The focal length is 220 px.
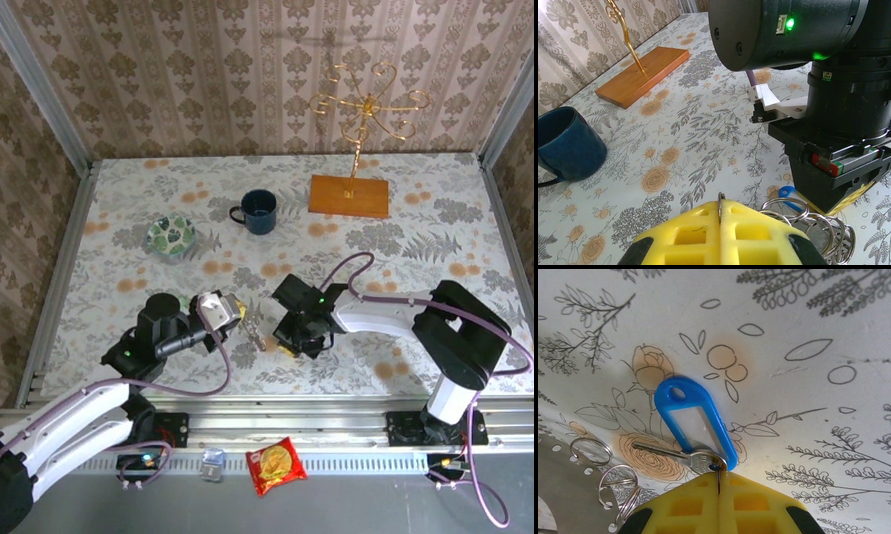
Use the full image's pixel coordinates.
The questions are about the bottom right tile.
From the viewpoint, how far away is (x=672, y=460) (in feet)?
0.350

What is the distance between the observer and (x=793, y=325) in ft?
0.167

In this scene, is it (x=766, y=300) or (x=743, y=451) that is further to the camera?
(x=743, y=451)

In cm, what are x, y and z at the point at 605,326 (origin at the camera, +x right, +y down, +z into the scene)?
(-3.6, -2.4, 6.8)

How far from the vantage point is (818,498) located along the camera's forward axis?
0.089 m

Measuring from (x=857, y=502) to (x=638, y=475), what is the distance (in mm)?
113

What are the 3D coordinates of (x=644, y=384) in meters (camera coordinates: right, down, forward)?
(-0.026, -0.006, 0.079)

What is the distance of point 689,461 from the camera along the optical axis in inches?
3.80

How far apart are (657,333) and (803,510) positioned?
0.218 ft

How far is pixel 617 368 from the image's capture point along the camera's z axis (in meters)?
0.078

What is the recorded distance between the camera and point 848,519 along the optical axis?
92mm

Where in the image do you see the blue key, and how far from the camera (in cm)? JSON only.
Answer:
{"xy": [696, 423], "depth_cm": 8.2}

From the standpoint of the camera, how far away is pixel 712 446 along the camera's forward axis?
8.8cm

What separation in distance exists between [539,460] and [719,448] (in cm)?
12.8

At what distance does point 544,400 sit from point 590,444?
0.033 metres

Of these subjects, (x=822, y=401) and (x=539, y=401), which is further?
(x=539, y=401)

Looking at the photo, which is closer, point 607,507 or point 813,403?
point 813,403

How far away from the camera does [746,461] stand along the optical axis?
0.089m
